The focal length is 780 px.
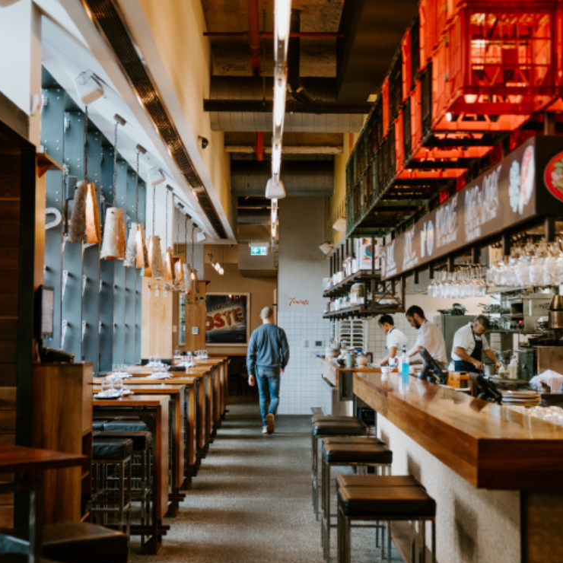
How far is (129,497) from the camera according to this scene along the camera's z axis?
5101 millimetres

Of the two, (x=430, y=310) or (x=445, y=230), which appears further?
(x=430, y=310)

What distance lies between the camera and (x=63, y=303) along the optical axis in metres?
8.63

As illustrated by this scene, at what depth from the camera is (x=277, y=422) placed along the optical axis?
13.3 metres

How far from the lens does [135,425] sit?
5823 mm

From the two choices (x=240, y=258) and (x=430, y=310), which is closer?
(x=430, y=310)

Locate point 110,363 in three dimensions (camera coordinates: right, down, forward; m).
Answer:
(-2.26, 1.08, 10.31)

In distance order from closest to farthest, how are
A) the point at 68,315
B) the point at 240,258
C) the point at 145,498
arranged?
1. the point at 145,498
2. the point at 68,315
3. the point at 240,258

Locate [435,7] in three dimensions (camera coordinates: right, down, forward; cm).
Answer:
(83, -147, 421)

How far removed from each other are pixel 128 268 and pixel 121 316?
1173 millimetres

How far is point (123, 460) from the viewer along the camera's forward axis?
4.84m

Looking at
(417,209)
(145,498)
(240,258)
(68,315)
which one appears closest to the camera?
(145,498)

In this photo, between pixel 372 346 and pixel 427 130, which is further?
pixel 372 346

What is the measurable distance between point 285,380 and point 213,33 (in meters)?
8.06

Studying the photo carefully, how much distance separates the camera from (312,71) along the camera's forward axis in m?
9.05

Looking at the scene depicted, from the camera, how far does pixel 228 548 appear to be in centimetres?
530

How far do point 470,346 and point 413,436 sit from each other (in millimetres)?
6255

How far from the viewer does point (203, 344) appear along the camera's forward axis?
64.1ft

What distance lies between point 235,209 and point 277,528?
1032cm

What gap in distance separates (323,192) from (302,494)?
25.5 feet

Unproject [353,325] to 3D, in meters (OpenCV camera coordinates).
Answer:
(1.16, 0.70, 12.59)

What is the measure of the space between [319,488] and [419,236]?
243 cm

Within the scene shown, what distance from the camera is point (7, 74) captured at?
4588 millimetres
